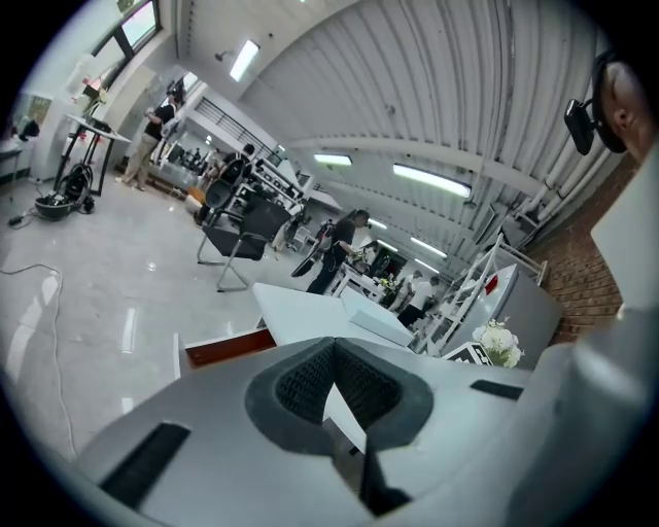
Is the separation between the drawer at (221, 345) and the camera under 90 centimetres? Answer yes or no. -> yes
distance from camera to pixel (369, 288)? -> 196.3 centimetres
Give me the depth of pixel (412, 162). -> 231.6 centimetres
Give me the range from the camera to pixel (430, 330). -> 210.2 centimetres
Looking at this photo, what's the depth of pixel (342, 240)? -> 193.6 centimetres
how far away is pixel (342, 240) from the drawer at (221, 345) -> 170.9 centimetres
